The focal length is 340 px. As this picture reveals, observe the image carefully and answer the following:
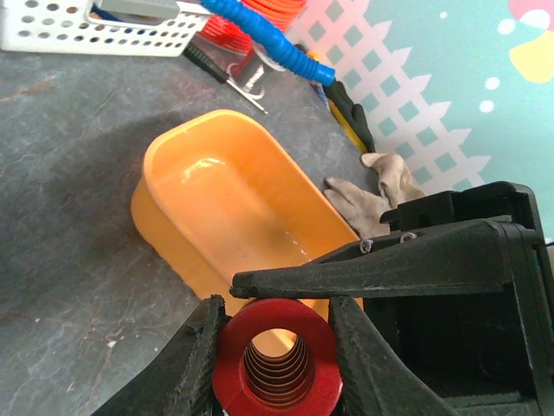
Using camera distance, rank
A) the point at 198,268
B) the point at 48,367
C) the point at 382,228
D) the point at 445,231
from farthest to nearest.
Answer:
the point at 382,228 > the point at 198,268 > the point at 48,367 > the point at 445,231

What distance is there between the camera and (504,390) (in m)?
0.099

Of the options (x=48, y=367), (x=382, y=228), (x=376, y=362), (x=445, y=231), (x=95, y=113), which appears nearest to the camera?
(x=376, y=362)

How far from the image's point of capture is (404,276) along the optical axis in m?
0.104

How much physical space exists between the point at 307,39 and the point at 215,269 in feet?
1.959

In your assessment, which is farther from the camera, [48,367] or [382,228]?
[382,228]

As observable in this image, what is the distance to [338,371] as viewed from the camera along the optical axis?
0.258 feet

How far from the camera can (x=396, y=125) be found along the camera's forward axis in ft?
2.145

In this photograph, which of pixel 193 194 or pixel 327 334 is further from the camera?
pixel 193 194

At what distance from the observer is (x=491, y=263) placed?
106 millimetres

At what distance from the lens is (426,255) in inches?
4.16

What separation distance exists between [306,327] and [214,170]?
311 mm

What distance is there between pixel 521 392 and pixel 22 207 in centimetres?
29.6

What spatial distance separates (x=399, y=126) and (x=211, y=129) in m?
0.451

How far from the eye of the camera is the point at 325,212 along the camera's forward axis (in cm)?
37.0

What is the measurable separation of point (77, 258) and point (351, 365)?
0.240 metres

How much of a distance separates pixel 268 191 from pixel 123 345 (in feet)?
0.693

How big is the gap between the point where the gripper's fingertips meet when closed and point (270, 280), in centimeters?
1.5

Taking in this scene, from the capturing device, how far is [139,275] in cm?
26.7

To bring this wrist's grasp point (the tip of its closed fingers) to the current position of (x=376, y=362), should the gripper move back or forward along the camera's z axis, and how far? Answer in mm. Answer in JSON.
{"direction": "back", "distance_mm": 32}

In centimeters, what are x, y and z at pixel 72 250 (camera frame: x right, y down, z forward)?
(-15.3, 2.8, 24.4)

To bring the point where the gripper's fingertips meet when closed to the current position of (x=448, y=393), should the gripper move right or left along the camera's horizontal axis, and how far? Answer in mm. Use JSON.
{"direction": "right", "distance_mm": 47}

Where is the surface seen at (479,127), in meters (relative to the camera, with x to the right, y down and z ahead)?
(0.339, -0.144, 0.575)

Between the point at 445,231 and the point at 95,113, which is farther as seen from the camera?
the point at 95,113

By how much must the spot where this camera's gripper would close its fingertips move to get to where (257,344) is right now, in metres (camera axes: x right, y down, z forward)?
(-0.022, 0.078, 0.189)

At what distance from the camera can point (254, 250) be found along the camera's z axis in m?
0.353

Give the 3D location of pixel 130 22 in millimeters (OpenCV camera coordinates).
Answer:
(-150, -187, 330)
